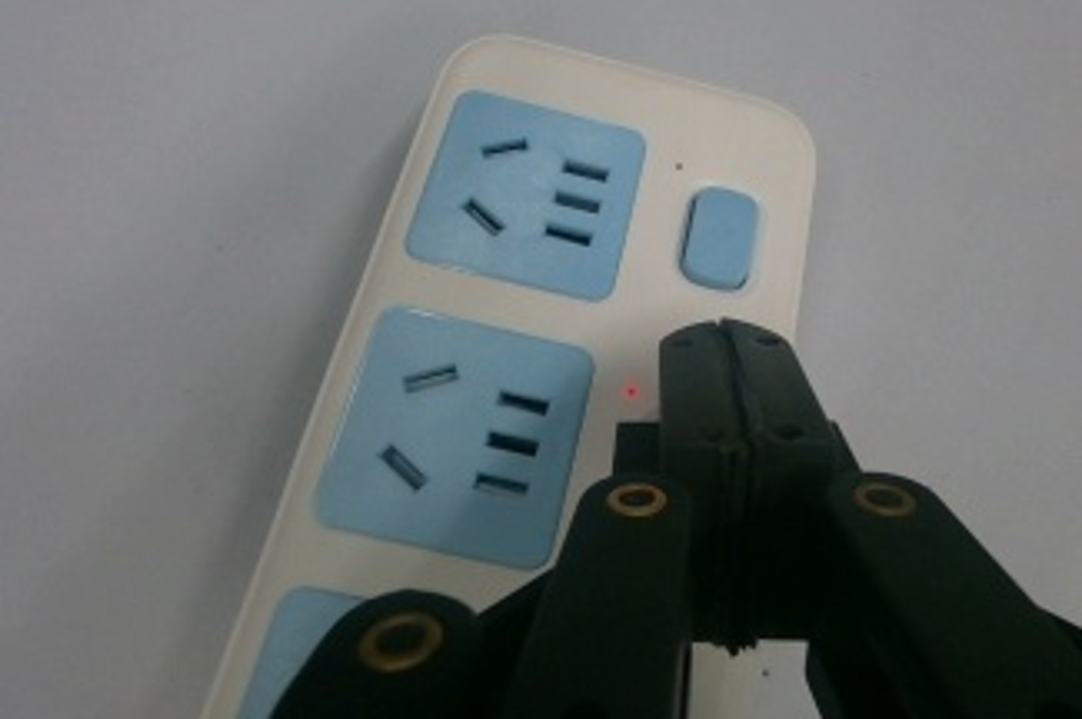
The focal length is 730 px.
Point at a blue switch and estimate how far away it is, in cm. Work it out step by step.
Position in the image: (720, 238)
Opposite edges: (688, 233), (754, 244)
Span in the image = √((754 - 688)² + (244 - 233)²) = 67 px
Real span ≈ 1.2 cm
Distance from the camera = focal length · real span / span in the image = 730 · 1.2 / 67 = 13.1 cm
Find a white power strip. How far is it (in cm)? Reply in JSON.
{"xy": [447, 321], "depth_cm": 11.5}
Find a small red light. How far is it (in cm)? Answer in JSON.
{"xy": [634, 391], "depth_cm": 11.6}
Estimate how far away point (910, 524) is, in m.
0.07
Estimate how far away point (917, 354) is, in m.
0.16
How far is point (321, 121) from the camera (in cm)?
15.5
